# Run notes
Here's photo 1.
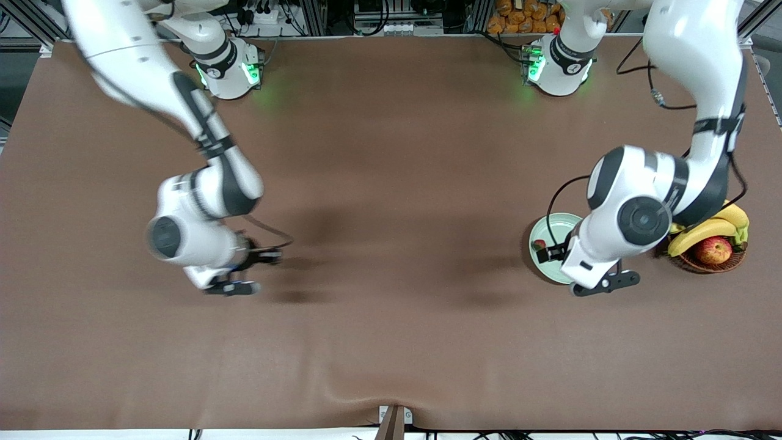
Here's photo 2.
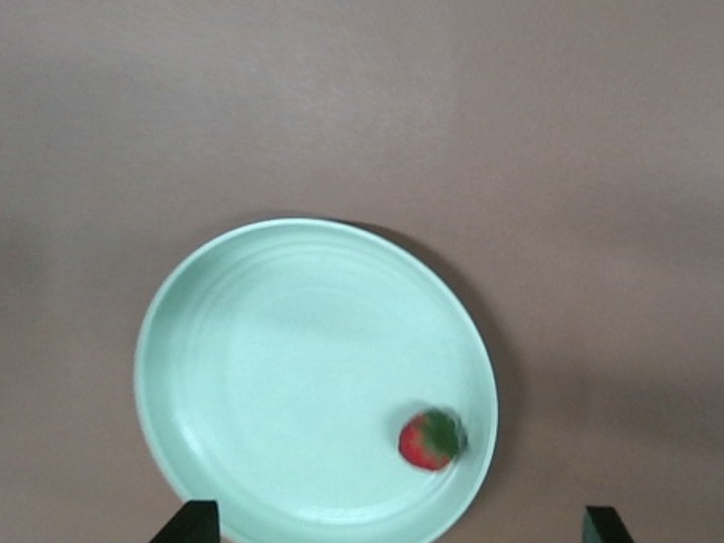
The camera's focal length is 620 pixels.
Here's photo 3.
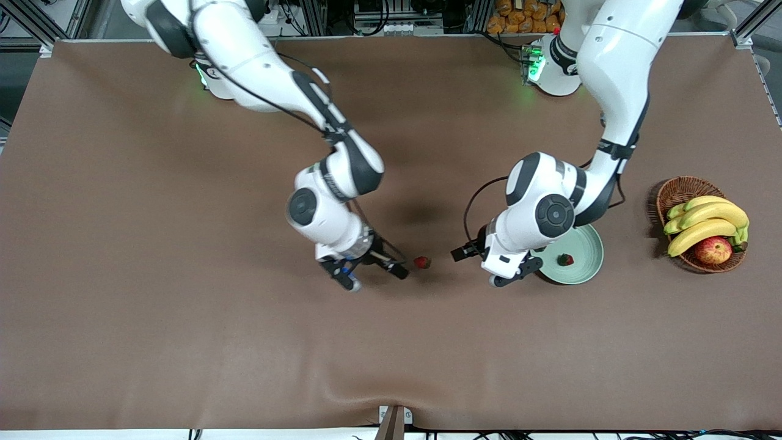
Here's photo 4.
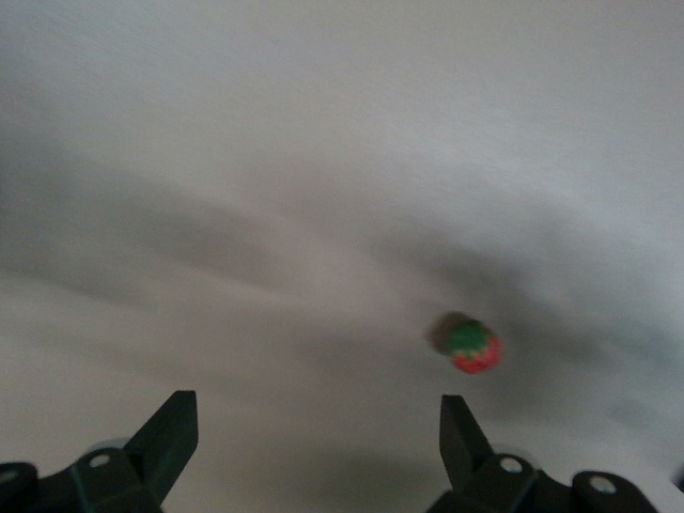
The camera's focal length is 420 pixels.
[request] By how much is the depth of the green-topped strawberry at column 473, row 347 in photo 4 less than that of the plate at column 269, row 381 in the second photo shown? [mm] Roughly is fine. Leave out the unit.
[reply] 108
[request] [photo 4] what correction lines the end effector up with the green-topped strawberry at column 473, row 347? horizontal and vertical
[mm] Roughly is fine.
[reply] 86 to the right / 4 up
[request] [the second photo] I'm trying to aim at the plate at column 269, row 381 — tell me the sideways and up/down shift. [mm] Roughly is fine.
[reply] 88 to the left / 4 up
